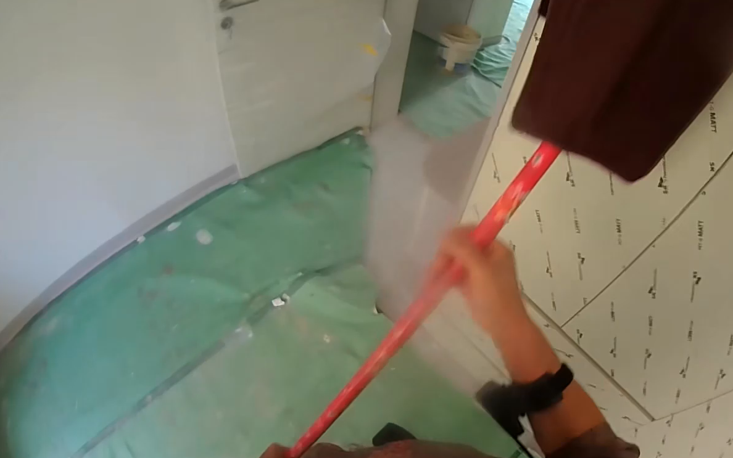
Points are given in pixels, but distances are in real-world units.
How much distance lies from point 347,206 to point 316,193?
0.18 meters

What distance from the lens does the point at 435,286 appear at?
0.40 m

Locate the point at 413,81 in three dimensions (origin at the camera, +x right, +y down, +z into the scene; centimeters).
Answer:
(30.3, -106.0, 257.2)

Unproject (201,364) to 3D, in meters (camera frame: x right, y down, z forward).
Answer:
(-0.736, 0.559, 1.452)

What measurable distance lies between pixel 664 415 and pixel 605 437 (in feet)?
1.97

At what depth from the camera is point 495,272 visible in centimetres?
36.3

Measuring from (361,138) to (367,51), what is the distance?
2.128 ft

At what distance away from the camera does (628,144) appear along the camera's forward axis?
0.34m

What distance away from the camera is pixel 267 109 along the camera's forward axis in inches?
65.29

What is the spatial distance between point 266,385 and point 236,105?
116.3 cm

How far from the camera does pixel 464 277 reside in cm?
38.6

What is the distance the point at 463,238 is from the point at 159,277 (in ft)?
5.55

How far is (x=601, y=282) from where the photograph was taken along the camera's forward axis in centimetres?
64.8

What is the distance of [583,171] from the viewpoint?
22.61 inches

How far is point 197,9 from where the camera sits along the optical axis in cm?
115.8

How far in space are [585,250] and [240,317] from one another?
138.5 centimetres

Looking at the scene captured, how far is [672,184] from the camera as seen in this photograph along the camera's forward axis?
1.438 feet

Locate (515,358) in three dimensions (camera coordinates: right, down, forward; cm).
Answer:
(15.1, 13.6, 35.8)
